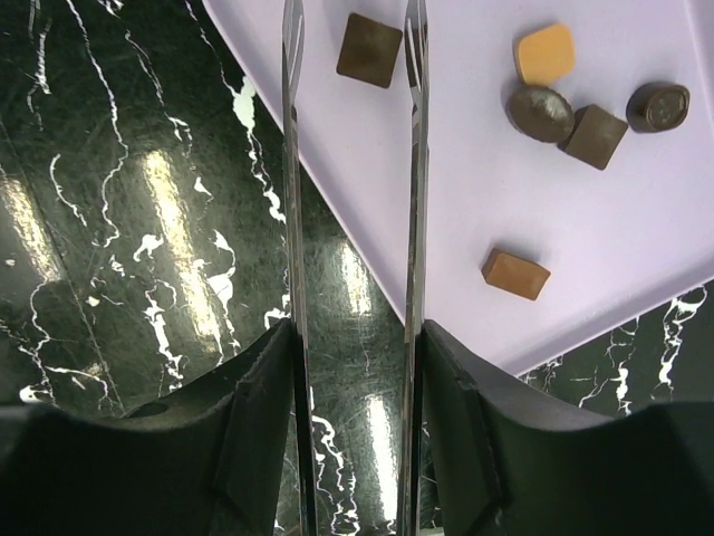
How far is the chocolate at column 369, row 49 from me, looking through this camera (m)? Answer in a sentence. The chocolate at column 369, row 49 is at a depth of 0.207 m.
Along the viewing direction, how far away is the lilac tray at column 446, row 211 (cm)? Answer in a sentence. The lilac tray at column 446, row 211 has a depth from the camera of 25.8 cm.
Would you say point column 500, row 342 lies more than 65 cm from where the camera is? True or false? false
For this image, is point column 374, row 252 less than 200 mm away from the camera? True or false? false
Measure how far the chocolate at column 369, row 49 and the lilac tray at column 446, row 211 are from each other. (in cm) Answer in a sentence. A straight line from the chocolate at column 369, row 49 to the lilac tray at column 446, row 211 would be 9.9 cm long.
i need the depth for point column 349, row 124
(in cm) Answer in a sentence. From the viewpoint of this photo, point column 349, row 124 is 23.5 cm away.
